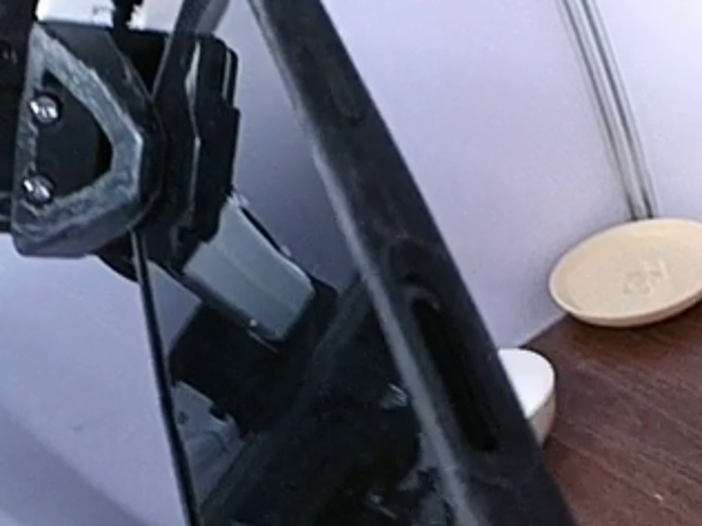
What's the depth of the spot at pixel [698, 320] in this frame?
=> 69 cm
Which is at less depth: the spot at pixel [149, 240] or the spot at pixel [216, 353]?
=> The spot at pixel [216, 353]
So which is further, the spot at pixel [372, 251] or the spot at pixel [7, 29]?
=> The spot at pixel [7, 29]
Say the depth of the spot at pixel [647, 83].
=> 78 cm
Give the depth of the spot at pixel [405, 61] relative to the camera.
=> 74 cm
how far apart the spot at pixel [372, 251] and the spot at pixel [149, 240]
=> 9 cm
